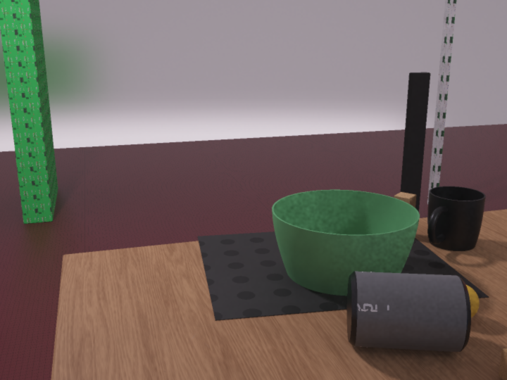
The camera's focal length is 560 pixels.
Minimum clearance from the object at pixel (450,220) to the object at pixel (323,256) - 4.2 centimeters
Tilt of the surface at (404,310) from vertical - 28°
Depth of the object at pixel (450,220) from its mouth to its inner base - 6.9 centimeters
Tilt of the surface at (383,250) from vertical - 10°
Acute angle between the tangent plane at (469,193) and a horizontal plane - 90°
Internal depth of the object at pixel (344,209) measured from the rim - 8.1 centimeters
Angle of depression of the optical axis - 16°
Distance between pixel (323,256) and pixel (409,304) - 14.2 centimeters
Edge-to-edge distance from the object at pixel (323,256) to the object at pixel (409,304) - 4.9 centimeters
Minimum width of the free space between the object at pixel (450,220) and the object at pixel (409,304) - 18.8 centimeters
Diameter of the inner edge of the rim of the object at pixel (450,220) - 7.3 centimeters
